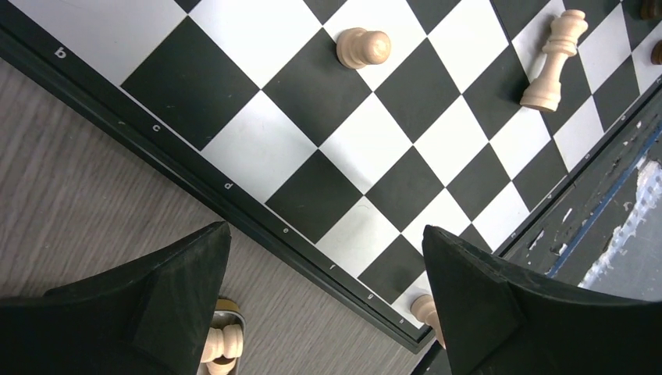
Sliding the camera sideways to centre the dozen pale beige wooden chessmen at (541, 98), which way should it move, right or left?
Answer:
right
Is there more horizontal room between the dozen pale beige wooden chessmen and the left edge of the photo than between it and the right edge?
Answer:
yes
